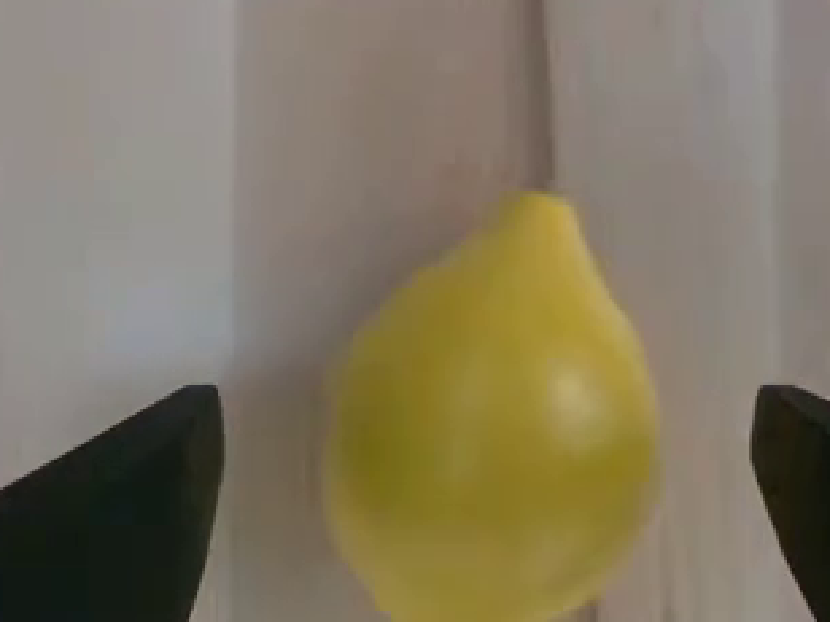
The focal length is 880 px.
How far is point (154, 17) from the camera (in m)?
0.141
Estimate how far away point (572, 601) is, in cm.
11.1
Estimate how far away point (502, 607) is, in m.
0.106
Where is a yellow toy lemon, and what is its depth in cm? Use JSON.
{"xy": [491, 434], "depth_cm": 10.1}
